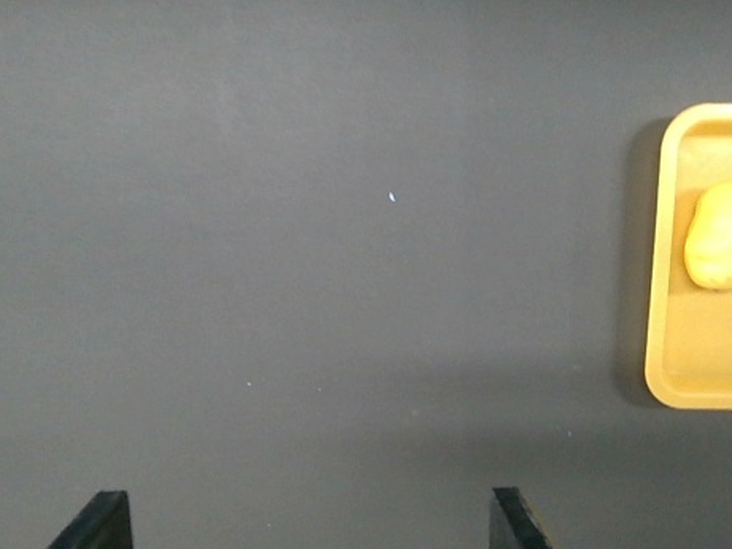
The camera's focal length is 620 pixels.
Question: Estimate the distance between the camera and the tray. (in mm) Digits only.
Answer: 533

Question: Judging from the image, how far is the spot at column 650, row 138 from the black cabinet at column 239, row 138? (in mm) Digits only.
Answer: not found

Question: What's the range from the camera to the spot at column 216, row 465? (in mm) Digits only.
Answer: 590

